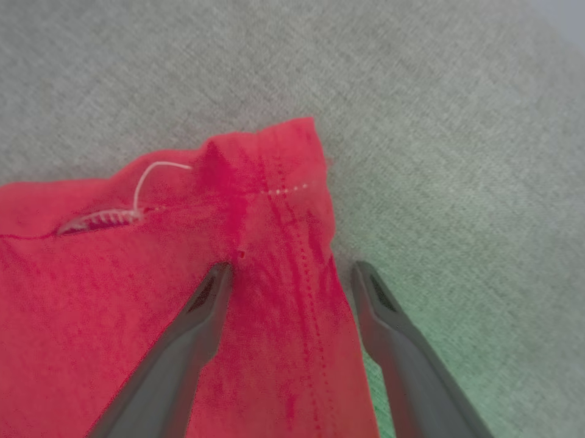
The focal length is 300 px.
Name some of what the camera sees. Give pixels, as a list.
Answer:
- loose white thread (140, 185)

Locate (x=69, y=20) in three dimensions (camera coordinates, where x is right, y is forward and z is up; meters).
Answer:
(-0.071, 0.091, 0.063)

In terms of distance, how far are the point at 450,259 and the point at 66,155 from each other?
12.9 cm

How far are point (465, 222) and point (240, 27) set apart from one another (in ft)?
0.32

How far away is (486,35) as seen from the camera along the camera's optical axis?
107 millimetres

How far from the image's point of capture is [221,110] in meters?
0.10

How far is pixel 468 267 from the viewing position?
10.3 cm

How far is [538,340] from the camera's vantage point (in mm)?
105

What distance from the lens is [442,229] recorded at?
0.339ft

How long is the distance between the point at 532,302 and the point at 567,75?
0.281 ft

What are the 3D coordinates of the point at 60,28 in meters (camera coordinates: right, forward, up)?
(-0.073, 0.090, 0.061)

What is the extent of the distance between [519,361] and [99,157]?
0.15 m

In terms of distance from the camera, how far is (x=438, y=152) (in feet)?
0.34

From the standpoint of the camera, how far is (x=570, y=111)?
4.36 inches

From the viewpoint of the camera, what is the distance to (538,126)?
108mm
